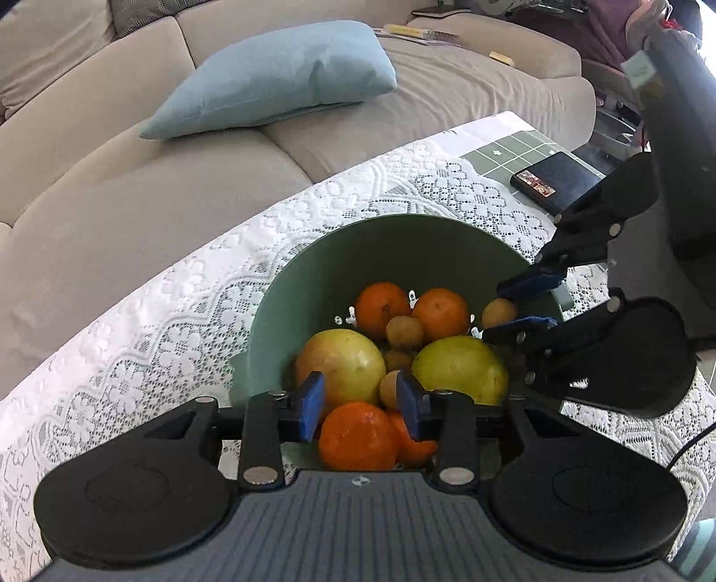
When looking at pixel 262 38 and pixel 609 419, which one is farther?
pixel 262 38

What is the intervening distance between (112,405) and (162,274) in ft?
0.539

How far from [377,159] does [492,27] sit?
0.885 metres

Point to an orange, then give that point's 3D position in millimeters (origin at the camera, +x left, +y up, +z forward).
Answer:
[358,437], at (0, -73, 167)

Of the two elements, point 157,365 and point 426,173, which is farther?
point 426,173

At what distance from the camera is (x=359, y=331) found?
0.266 metres

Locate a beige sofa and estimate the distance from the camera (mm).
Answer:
[134, 202], 423 mm

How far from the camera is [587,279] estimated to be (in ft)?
0.969

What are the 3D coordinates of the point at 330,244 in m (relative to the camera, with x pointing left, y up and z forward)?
(0.021, 0.040, 0.241)

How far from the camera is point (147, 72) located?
25.18 inches

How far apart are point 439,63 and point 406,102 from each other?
24.6 centimetres

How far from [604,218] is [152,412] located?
1.208ft

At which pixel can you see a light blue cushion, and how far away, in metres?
(278, 76), 0.442 metres

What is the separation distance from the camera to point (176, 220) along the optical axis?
397 millimetres

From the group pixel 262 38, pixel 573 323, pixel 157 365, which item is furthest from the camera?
pixel 262 38

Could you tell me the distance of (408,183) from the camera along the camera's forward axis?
393mm

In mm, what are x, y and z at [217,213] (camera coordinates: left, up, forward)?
(186, 113, 402)

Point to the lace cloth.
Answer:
(134, 349)

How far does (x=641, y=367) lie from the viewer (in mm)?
87

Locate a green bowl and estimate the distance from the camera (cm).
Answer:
(403,242), 25.6 cm

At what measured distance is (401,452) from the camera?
7.50 inches

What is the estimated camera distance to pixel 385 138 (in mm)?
487

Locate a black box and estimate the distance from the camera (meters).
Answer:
(555, 181), 0.368 meters
